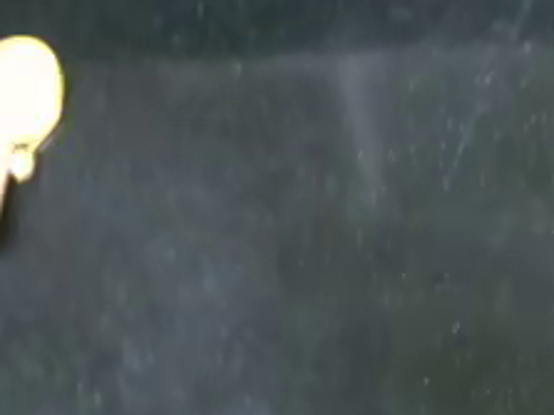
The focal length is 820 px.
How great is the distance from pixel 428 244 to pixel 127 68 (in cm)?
14.9

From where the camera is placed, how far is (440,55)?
0.345m

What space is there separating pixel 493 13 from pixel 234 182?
0.114 meters

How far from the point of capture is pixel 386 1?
0.355 metres

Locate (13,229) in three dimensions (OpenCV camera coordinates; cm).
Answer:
(-11.8, 0.9, 35.3)

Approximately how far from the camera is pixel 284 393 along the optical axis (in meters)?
0.315

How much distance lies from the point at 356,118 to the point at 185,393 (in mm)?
128

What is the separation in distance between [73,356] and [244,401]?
75 millimetres

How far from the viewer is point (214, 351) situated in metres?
0.323

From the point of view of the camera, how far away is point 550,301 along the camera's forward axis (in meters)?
0.312

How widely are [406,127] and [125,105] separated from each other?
0.117m

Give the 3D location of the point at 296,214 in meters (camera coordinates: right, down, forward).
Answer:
(0.006, 0.003, 0.335)

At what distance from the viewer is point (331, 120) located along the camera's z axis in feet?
1.129

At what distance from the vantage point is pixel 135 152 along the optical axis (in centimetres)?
35.4

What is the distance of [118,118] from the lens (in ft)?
1.183

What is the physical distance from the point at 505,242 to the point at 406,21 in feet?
0.317

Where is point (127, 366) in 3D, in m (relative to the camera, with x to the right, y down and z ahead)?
(-0.060, 0.065, 0.327)

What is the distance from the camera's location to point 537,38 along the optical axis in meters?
0.341
